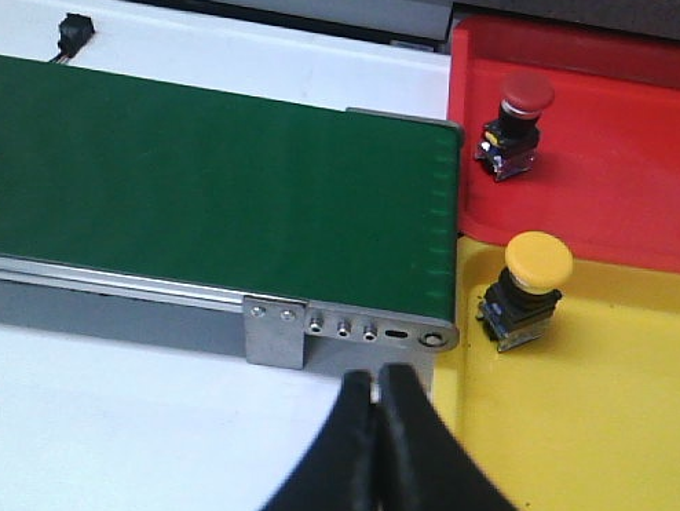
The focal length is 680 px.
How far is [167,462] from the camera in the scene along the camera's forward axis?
1.205 ft

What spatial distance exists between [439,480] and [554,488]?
0.322 metres

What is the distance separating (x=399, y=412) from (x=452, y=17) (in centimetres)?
54.0

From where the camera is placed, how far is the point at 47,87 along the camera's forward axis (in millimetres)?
432

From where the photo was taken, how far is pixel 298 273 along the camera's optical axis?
36.0 cm

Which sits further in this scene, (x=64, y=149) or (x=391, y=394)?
(x=64, y=149)

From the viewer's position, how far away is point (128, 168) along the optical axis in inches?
15.60

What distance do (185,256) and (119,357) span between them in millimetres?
84

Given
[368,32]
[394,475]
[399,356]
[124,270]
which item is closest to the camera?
[394,475]

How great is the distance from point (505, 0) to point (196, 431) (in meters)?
0.402

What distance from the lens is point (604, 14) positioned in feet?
1.753

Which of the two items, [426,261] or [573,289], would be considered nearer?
[426,261]

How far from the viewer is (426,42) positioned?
60.1 centimetres

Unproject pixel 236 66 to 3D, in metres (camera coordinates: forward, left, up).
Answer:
(0.564, 0.086, 0.156)

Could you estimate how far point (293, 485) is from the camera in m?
0.079

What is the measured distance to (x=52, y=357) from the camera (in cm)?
40.0

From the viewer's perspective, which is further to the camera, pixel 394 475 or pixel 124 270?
pixel 124 270

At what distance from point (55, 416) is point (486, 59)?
438 mm

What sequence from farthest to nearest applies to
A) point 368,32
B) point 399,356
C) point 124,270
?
point 368,32 → point 399,356 → point 124,270

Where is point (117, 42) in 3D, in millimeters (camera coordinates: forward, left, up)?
(572, 184, 177)

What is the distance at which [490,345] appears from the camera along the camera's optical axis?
1.377 feet

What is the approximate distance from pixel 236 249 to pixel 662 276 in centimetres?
26.8

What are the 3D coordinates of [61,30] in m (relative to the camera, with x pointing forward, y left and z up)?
(0.559, 0.224, 0.181)
